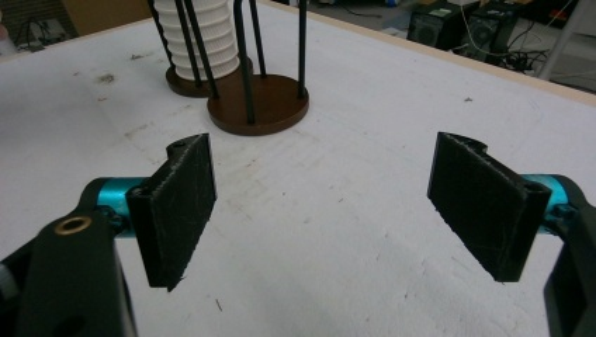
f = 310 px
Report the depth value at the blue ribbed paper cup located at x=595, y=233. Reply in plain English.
I don't see any blue ribbed paper cup in this image.

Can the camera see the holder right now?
yes

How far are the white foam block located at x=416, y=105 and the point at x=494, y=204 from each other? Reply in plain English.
I don't see a white foam block.

